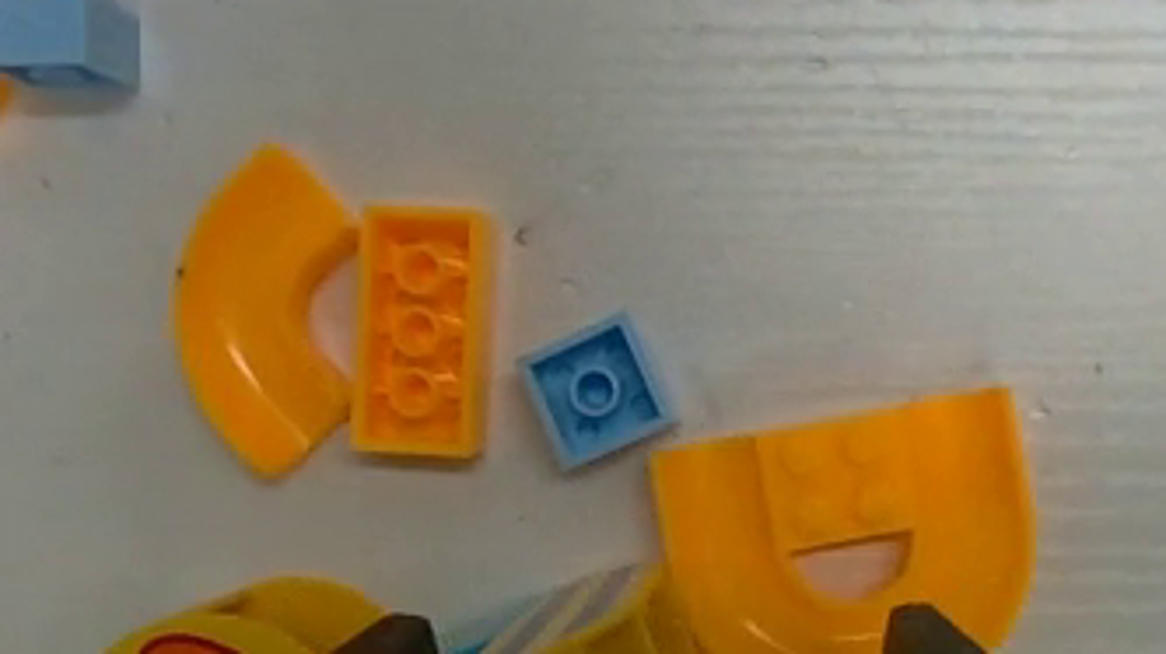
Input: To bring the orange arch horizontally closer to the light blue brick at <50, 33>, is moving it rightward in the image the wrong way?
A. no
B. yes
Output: B.
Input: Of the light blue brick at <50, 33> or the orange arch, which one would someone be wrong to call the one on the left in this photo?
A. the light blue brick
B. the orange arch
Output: B.
